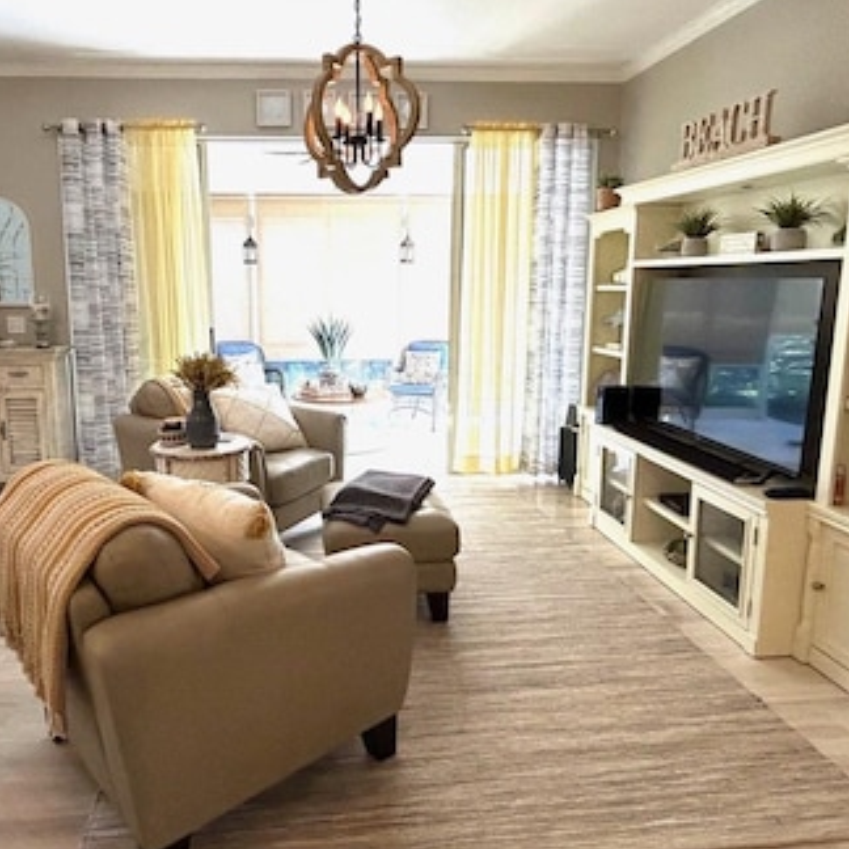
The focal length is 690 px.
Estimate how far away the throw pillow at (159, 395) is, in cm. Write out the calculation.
Opposite edges: (129, 398), (189, 398)
Actual size ≈ 32.8 cm
Apparent size = 189 − 129 = 60 px
Distance from the camera = focal length × actual size ÷ apparent size = 690 × 32.8 ÷ 60 = 377.2 cm
